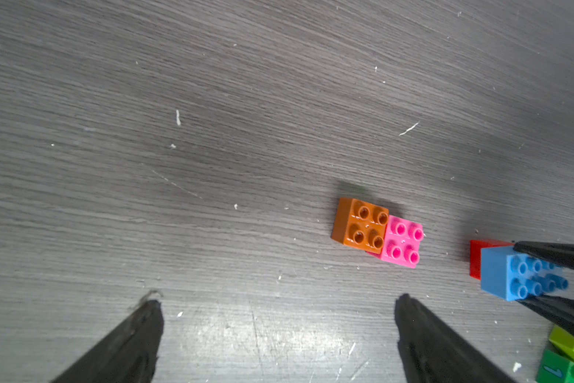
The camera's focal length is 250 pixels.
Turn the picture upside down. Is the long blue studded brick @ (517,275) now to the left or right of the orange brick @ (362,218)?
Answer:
Left
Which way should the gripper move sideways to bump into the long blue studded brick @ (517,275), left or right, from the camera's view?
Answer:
Right
